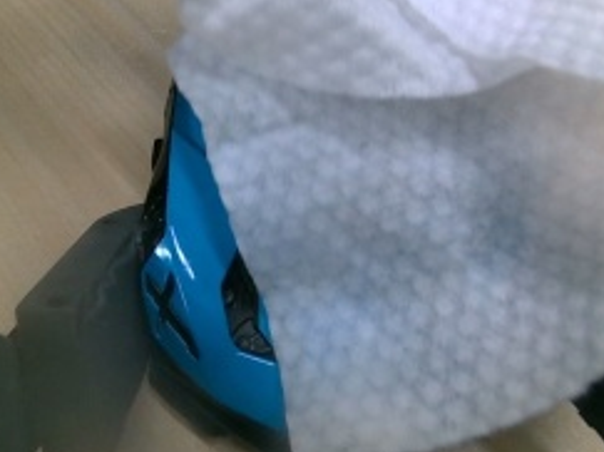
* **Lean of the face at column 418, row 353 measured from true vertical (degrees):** 75
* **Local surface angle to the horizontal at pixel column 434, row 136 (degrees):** 38
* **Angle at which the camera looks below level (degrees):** 62
